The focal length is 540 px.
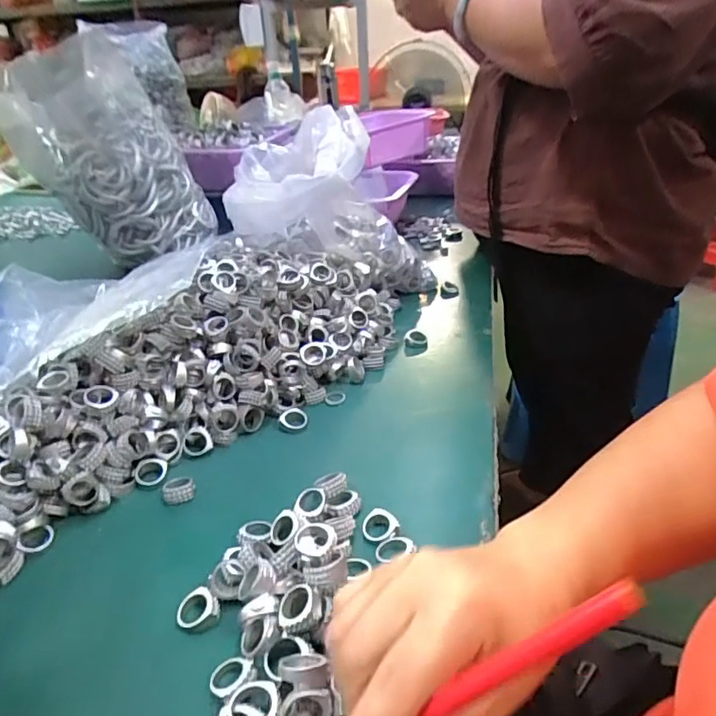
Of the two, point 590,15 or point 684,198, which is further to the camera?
point 684,198

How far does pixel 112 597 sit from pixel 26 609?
0.162 ft

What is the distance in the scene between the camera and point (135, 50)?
1399 millimetres

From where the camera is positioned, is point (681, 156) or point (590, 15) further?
point (681, 156)

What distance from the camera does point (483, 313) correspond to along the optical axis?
0.639 meters

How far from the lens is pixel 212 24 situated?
2349mm

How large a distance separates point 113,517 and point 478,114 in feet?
1.895

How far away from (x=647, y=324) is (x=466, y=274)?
29.6 centimetres

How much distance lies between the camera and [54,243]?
105.1 cm

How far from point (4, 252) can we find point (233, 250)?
67.5 cm

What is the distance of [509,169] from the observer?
2.086ft

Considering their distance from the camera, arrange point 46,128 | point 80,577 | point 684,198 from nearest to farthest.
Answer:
point 80,577 → point 684,198 → point 46,128

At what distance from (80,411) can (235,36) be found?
8.635 ft

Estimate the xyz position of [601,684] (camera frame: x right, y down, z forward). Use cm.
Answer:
(15.9, 21.4, 35.1)

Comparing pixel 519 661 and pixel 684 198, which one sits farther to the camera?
pixel 684 198

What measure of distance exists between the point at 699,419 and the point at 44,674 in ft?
1.280

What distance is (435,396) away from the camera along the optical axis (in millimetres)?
513

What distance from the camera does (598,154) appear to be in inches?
23.36

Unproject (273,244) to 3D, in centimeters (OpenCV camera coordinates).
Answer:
(-10.2, -13.7, 64.3)

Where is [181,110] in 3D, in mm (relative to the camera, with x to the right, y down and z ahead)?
(-468, -657, 1423)

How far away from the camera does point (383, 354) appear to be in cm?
55.7

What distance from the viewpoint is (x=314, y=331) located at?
1.752 feet

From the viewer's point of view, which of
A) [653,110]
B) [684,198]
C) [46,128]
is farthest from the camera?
[46,128]
